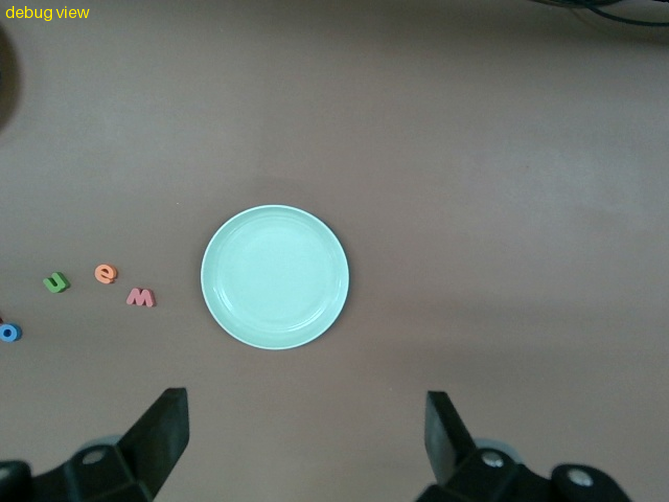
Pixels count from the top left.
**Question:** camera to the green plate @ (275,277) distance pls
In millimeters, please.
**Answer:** 568

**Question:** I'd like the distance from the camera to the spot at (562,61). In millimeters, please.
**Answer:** 555

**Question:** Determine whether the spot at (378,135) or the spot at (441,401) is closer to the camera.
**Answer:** spot at (441,401)

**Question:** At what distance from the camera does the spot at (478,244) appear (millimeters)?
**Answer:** 580

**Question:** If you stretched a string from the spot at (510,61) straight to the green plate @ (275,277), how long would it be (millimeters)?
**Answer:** 442

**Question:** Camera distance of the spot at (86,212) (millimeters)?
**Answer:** 552

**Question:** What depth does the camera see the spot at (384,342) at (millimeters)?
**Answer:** 590

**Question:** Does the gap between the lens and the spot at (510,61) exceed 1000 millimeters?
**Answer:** no

